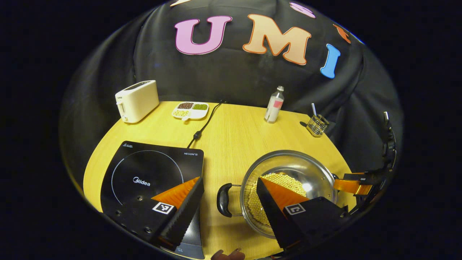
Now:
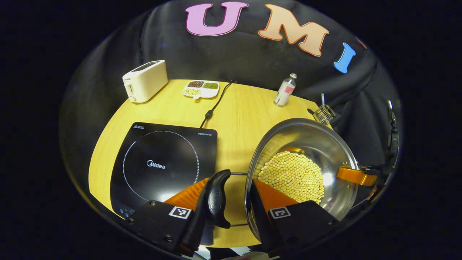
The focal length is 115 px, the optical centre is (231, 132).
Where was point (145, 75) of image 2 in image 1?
[136, 94]
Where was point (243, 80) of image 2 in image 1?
[232, 99]
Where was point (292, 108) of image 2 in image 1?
[284, 124]
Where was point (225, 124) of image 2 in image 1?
[214, 144]
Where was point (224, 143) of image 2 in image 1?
[212, 162]
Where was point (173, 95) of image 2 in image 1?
[163, 116]
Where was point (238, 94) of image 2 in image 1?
[228, 114]
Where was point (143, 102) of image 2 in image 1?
[135, 122]
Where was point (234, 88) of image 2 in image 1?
[223, 109]
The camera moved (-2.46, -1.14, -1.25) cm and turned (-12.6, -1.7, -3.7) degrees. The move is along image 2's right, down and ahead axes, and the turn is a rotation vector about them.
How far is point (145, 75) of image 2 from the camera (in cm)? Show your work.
In image 1: (136, 94)
Lens distortion: too large to triangulate
Depth ≈ 30.8 cm
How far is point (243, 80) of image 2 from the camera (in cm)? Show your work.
In image 1: (232, 99)
Lens distortion: too large to triangulate
Depth ≈ 57.2 cm
